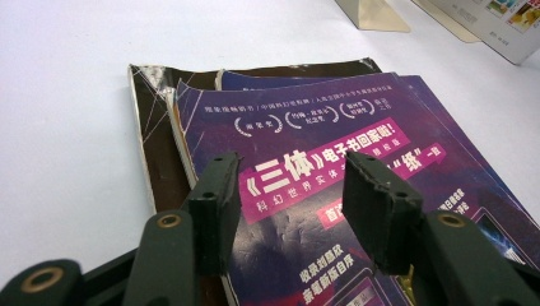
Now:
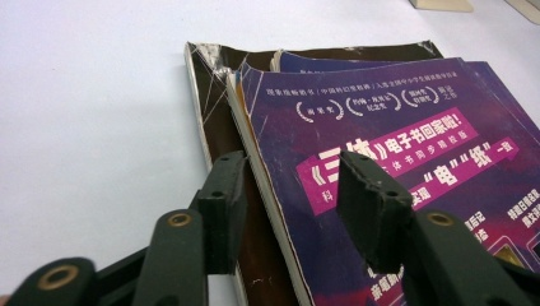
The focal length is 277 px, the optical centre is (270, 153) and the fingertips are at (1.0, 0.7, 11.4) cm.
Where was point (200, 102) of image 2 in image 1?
[140, 122]
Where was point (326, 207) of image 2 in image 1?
[260, 217]
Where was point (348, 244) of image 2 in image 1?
[281, 251]
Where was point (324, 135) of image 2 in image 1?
[261, 148]
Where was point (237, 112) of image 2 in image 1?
[175, 130]
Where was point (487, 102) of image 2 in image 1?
[418, 112]
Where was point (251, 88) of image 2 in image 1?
[188, 106]
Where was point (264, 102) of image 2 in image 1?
[201, 119]
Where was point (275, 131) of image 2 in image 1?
[211, 147]
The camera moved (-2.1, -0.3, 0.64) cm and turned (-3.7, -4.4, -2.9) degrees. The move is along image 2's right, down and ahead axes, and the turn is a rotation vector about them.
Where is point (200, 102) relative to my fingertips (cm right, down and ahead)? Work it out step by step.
Match in image 1: (140, 122)
Lens distortion: small
With the camera's turn undone = (140, 122) rotated by (3.7, 4.4, 2.9) degrees = (166, 99)
Disparity in x = 166 - 200 = -34 px
Pixels from centre = 166 - 270 = -104 px
Depth = (focal length × move right - pixels from centre × move ahead) / disparity = (277 × (-2.1) - (-104) × 0.64) / (-34) = (-581.7 - (-66.56)) / (-34) = -515.14 / (-34) = 15.2 cm
Right of the camera = (x - centre x) × depth / focal length = (200 - 270) × 15.2 / 277 = -3.8 cm
Down from the camera = (y - centre y) × depth / focal length = (102 - 153) × 15.2 / 277 = -2.8 cm
Offset = (right, down, depth) - fingertips = (-3.8, -2.8, 15.2) - (1.0, 0.7, 11.4) = (-4.8, -3.5, 3.8) cm
If I closed now, would that point be between the fingertips? no
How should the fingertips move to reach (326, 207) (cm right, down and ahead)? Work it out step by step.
Match in image 1: (260, 217)
Lens distortion: small
With the camera's turn undone = (260, 217) rotated by (3.7, 4.4, 2.9) degrees = (279, 198)
Disparity in x = 279 - 326 = -47 px
Pixels from centre = 279 - 270 = 9 px
Depth = (focal length × move right - pixels from centre × move ahead) / disparity = (277 × (-2.1) - 9 × 0.64) / (-47) = (-581.7 - 5.76) / (-47) = -587.46 / (-47) = 12.5 cm
Right of the camera = (x - centre x) × depth / focal length = (326 - 270) × 12.5 / 277 = 2.5 cm
Down from the camera = (y - centre y) × depth / focal length = (207 - 153) × 12.5 / 277 = 2.4 cm
Offset = (right, down, depth) - fingertips = (2.5, 2.4, 12.5) - (1.0, 0.7, 11.4) = (1.5, 1.7, 1.1) cm
If I closed now, would that point be between the fingertips? no
